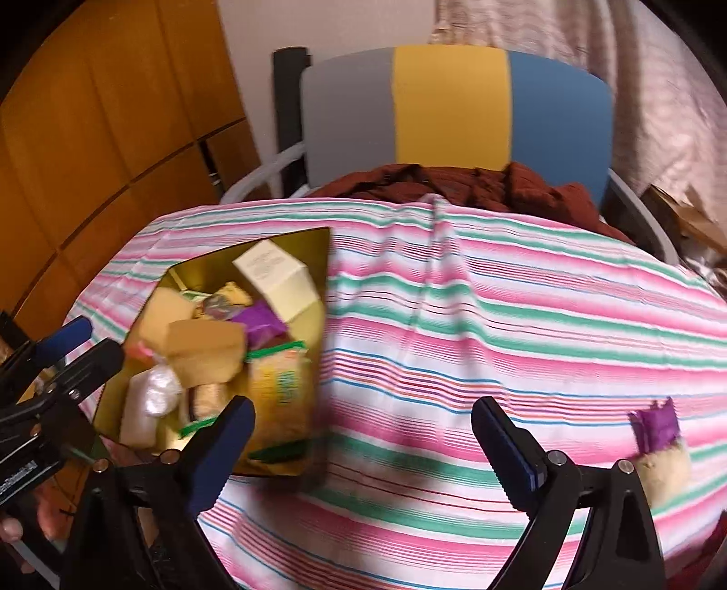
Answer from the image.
**Question:** How far is point (440, 92) beyond point (418, 459) as seen from the camera in centimeters? Answer in JSON.
**Answer:** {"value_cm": 45.2}

**Question:** Guess how far point (410, 361) is from the lens. Measure in centimeters. Answer in JSON.
**Answer:** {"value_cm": 24.8}

**Question:** hey which is further back, point (594, 311) or point (438, 205)
Answer in JSON.
**Answer:** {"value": "point (438, 205)"}

**Question:** What's the depth to point (164, 404) in centimeters? Answer in JSON.
**Answer:** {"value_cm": 21.4}

